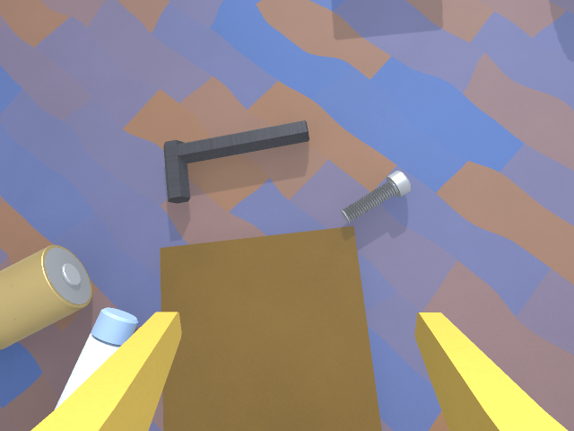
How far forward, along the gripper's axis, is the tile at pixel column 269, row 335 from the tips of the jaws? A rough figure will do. 4 cm
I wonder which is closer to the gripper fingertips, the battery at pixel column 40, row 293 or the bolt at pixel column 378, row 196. the bolt
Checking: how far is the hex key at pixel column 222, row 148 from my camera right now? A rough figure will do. 16 cm
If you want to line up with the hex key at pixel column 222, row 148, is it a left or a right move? left
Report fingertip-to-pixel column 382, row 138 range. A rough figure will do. 9 cm
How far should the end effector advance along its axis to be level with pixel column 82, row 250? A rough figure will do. 6 cm
